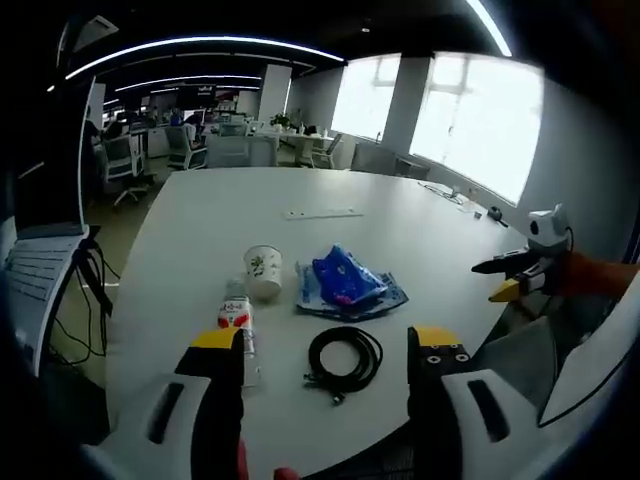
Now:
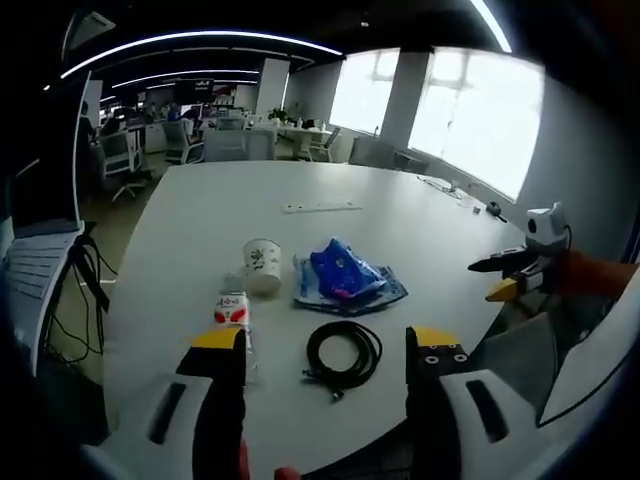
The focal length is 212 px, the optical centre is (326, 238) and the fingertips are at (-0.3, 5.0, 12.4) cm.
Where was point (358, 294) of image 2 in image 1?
[359, 300]
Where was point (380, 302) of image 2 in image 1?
[381, 308]
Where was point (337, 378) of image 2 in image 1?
[338, 382]
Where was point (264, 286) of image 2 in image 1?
[265, 292]
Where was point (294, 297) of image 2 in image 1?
[296, 303]
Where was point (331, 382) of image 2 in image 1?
[332, 386]
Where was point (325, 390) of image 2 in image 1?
[326, 394]
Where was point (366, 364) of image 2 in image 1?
[367, 369]
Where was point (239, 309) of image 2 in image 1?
[242, 314]
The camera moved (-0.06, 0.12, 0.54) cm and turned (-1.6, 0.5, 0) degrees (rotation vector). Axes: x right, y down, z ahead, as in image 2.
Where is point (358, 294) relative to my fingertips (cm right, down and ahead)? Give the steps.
Match in image 1: (359, 300)
Lens distortion: small
With the camera's turn undone = (359, 300) rotated by (1.6, -0.5, 0) degrees = (357, 294)
Shift in x = 357 - 358 = -1 px, too small to triangulate
Depth by eye ≈ 35.2 cm
Right of the camera ≈ 5.6 cm
Down from the camera ≈ 9.6 cm
Offset = (right, down, depth) - fingertips = (5.6, 9.6, 35.2) - (-0.3, 5.0, 12.4) = (5.9, 4.6, 22.8) cm
Between the fingers? no
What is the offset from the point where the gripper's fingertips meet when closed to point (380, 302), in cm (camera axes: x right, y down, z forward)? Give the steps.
Match in image 1: (381, 308)
Lens distortion: small
With the camera's turn undone = (381, 308) rotated by (1.6, -0.5, 0) degrees = (379, 301)
Shift in x = 379 - 380 = -1 px, too small to triangulate
Depth by eye ≈ 36.4 cm
Right of the camera ≈ 9.9 cm
Down from the camera ≈ 11.7 cm
Offset = (right, down, depth) - fingertips = (9.9, 11.7, 36.4) - (-0.3, 5.0, 12.4) = (10.2, 6.7, 24.0) cm
Between the fingers? no
